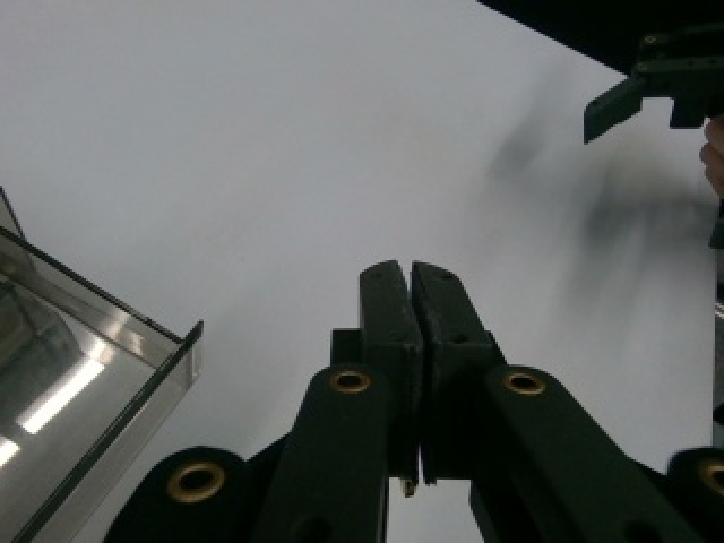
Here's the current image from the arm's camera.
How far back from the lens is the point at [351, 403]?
Roughly 6.8 cm.
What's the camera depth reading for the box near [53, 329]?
Roughly 17.2 cm.
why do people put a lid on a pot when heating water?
it traps the heat so the water boils faster.
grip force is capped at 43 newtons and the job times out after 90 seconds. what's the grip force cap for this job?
43 newtons
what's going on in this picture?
a black gripper with closed jaws is over a plain white surface, with a clear see-through container on the left and part of another black gripper and some fingers at the upper right.
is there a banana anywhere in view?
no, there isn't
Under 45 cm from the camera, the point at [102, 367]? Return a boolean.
True
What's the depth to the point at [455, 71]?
Roughly 39.5 cm.
